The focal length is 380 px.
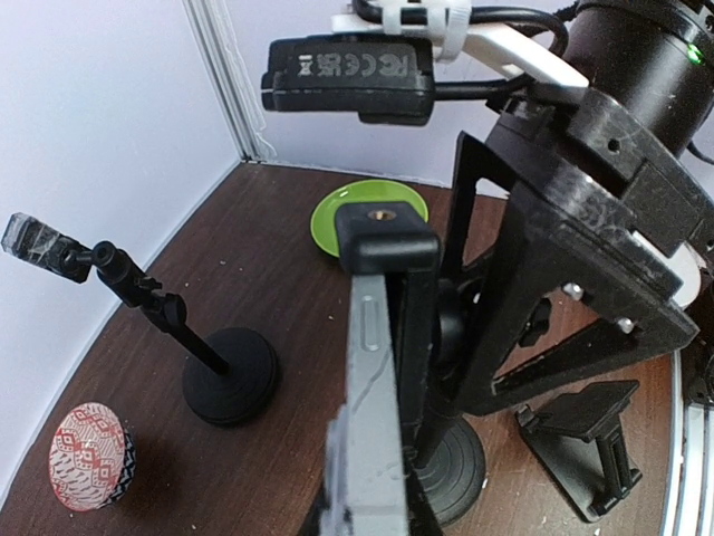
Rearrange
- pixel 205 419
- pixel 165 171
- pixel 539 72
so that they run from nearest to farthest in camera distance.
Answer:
pixel 539 72, pixel 205 419, pixel 165 171

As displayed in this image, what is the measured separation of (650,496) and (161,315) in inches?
17.80

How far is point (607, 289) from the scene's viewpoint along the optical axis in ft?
0.247

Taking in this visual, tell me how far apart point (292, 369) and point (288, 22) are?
0.488 metres

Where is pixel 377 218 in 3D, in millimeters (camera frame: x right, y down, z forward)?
(3, -16, 99)

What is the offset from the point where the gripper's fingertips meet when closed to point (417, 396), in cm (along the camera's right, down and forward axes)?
(1.4, -1.9, 1.2)

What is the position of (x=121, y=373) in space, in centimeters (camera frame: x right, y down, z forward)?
(-31.2, 12.0, 39.7)

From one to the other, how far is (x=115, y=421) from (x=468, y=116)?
58.6cm

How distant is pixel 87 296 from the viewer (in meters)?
0.440

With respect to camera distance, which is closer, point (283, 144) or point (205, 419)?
point (205, 419)

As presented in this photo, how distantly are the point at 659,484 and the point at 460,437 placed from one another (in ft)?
0.701

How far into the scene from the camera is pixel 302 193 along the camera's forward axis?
0.557m

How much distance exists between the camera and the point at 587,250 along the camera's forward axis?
7.0 cm

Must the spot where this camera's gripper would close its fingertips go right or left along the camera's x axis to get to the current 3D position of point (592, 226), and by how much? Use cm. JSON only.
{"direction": "right", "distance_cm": 4.5}

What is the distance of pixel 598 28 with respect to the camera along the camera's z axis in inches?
3.20

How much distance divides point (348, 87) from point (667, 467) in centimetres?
40.4

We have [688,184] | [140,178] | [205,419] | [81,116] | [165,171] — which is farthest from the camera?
[165,171]

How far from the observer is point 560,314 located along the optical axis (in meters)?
0.372

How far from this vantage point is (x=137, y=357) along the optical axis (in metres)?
0.408

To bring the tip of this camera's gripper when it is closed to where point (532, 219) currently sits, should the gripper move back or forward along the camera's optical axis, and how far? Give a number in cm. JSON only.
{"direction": "back", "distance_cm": 2.1}

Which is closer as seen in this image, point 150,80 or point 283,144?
point 150,80

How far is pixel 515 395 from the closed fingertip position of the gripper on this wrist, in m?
0.054

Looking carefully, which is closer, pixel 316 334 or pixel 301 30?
pixel 316 334

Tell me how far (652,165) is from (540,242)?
1.40 inches

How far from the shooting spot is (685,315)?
0.075 m

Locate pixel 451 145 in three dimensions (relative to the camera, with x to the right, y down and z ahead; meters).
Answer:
(0.128, -0.203, 0.537)

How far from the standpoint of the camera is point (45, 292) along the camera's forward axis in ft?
1.229
